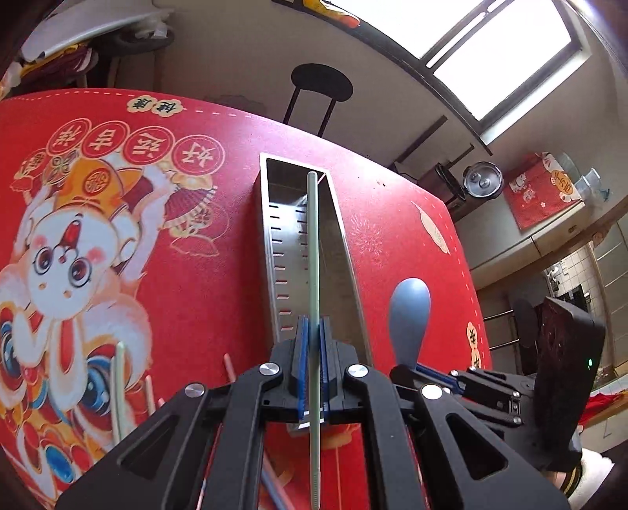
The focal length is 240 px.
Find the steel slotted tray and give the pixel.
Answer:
(271, 235)

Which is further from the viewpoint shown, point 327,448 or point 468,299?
point 468,299

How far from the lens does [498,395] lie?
0.123 m

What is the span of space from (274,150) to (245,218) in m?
0.141

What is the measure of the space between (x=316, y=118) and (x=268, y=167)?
976mm

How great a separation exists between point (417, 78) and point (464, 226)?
121.7 centimetres

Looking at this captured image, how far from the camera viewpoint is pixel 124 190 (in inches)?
7.65

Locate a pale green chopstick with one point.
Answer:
[313, 255]

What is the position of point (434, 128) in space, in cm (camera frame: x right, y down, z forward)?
(69.0, -75.0, 109.0)

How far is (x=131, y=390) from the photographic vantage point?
5.22 inches

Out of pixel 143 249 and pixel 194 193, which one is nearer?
pixel 143 249

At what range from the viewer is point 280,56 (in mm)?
731

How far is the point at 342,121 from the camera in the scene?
1077mm

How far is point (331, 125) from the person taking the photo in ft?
3.597

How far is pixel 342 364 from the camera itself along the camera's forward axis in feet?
0.279

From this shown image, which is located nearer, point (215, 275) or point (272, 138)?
point (215, 275)

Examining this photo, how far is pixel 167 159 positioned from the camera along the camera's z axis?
237 millimetres

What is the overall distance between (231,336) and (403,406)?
0.555 feet

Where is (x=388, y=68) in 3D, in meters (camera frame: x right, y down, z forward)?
(0.347, -0.871, 0.796)
